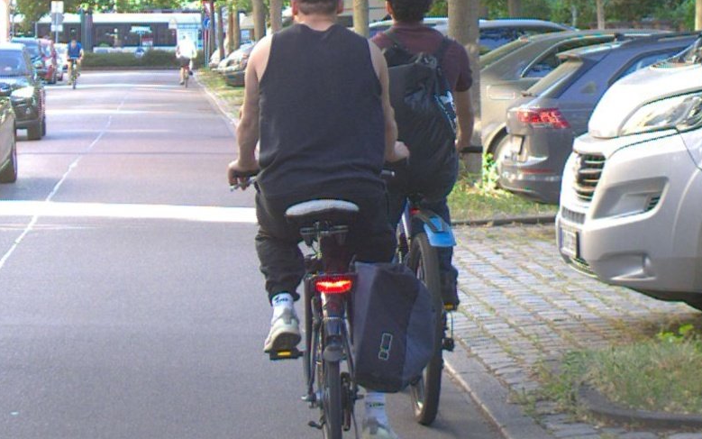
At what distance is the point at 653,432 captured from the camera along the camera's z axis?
11366 mm

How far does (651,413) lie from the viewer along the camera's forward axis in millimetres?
11593

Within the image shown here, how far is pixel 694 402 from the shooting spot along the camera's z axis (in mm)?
11730

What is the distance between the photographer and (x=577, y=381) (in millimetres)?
13024

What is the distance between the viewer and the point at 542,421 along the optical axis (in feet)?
39.2

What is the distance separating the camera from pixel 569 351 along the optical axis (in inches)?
561

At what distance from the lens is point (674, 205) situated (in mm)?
14291

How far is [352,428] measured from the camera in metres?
11.3

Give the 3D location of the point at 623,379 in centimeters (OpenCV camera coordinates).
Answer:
(109, 63, 1244)

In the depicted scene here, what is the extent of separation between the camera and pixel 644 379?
12.3m
